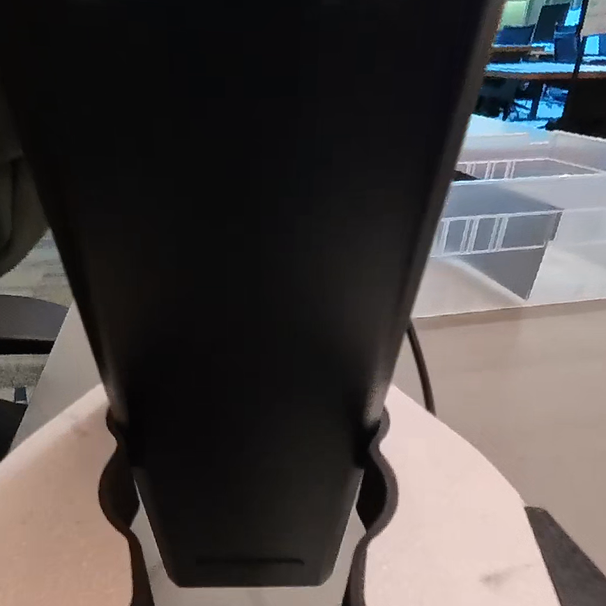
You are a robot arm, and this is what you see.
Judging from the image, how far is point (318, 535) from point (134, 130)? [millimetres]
roughly 94 millimetres

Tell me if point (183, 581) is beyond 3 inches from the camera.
yes

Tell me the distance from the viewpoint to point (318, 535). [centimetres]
roughly 12.1 centimetres

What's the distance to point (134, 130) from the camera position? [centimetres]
roughly 6.5 centimetres

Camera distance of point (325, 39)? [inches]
roughly 2.4 inches

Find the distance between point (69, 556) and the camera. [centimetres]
roughly 7.2 centimetres

